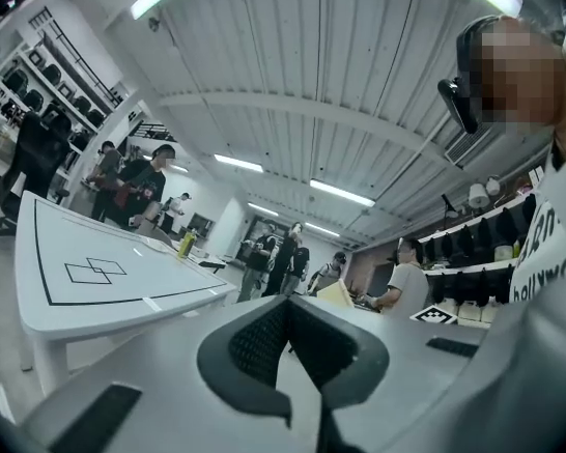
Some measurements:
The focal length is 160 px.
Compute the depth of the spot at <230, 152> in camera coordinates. ~354.6 centimeters
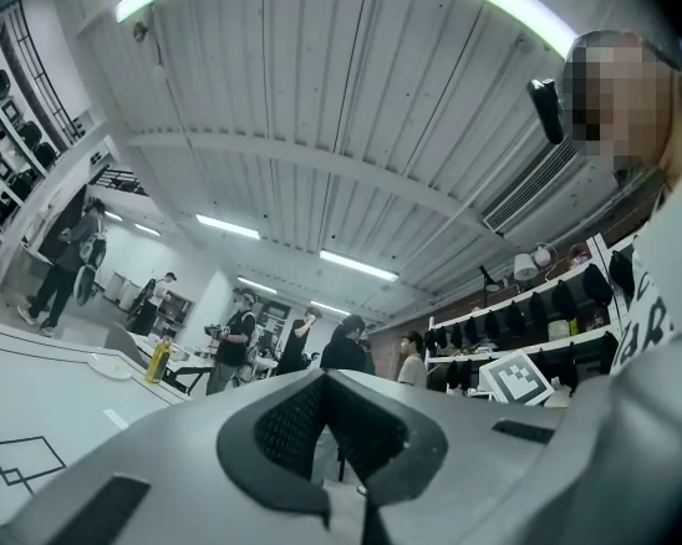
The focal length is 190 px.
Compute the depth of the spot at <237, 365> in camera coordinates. ~162.3 centimeters
